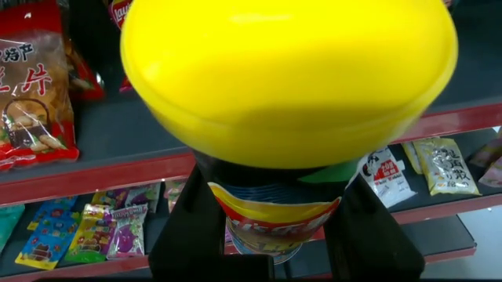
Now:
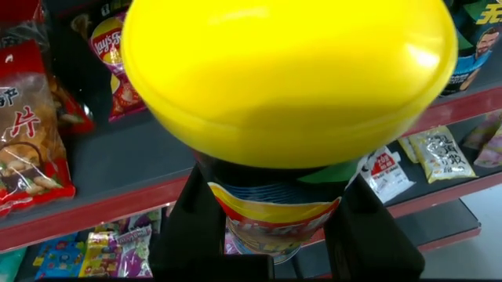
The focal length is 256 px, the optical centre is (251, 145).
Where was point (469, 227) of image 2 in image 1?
[464, 246]
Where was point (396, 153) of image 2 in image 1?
[401, 162]
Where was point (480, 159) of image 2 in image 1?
[485, 177]
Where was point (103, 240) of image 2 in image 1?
[98, 212]
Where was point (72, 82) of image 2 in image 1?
[87, 49]
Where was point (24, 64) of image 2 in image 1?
[42, 22]
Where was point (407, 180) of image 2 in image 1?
[409, 189]
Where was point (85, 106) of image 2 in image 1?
[98, 74]
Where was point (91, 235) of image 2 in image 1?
[87, 207]
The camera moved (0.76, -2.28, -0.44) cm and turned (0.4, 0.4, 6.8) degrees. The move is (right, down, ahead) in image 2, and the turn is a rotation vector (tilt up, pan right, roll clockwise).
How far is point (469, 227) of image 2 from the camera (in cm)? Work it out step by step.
Same point in image 1: (464, 246)
Lens distortion: small
With the camera's turn undone = (464, 246) rotated by (-0.4, -0.4, -6.8) degrees = (472, 222)
Parallax in y = 222 - 227 = -5 px, too small to triangulate
Depth by eye ≈ 103.0 cm
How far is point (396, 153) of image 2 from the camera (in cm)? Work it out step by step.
Same point in image 1: (401, 162)
Lens distortion: small
With the camera's turn undone = (401, 162) rotated by (-0.4, -0.4, -6.8) degrees = (400, 146)
Parallax in y = 146 - 153 = -7 px, too small to triangulate
Depth by eye ≈ 77.1 cm
